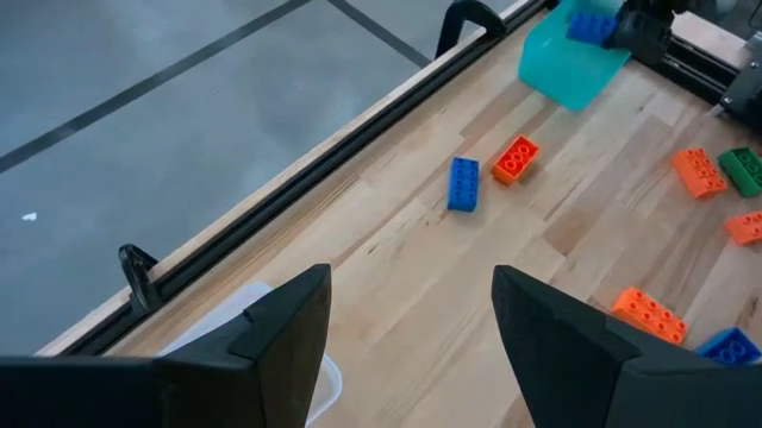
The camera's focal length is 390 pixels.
Suppose the planner flips the frame vertically. Which side, left or right, holds the red-orange block @ x=512, y=164?

right

The red-orange block @ x=512, y=164 lands on which side, left or right, if the image is flipped top-to-bottom?

right

